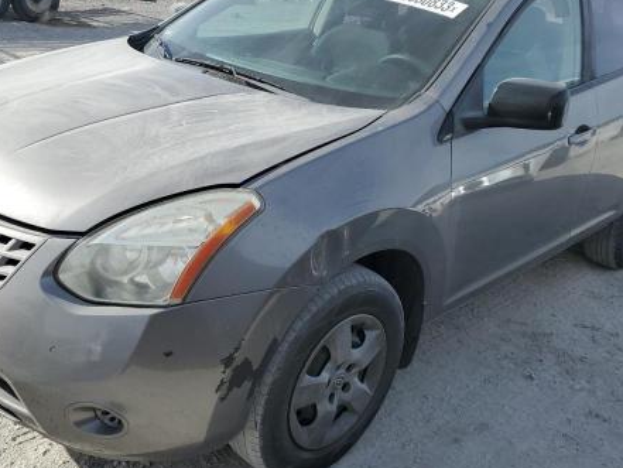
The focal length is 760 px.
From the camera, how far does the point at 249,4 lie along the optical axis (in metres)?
3.62

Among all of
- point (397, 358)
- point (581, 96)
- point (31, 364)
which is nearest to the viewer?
point (31, 364)

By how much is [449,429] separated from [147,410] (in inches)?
55.0

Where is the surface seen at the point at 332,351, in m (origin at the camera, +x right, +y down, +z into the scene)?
(0.07, 0.38, 2.46)

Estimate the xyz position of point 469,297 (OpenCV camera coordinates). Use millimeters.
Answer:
(645, 259, 3148)

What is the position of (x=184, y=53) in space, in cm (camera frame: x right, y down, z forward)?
(-55, -79, 329)

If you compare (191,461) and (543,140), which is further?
(543,140)

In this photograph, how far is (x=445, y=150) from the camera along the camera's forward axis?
270 cm

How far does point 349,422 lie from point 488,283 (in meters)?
0.92

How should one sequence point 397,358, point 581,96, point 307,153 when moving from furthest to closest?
point 581,96
point 397,358
point 307,153

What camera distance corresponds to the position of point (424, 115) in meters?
2.65

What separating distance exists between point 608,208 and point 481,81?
1.59m

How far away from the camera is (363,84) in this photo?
2.88m

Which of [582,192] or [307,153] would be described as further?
[582,192]

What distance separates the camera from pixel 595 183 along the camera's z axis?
12.4 feet

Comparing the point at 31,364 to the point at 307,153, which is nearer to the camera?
the point at 31,364

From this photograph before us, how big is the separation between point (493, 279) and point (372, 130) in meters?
1.08

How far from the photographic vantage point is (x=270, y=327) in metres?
2.12

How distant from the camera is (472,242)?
9.71 feet

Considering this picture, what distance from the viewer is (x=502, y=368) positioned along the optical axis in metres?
3.48

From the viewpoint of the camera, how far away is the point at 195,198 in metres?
2.09

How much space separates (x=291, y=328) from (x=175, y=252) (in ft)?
1.38

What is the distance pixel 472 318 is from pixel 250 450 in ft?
6.08
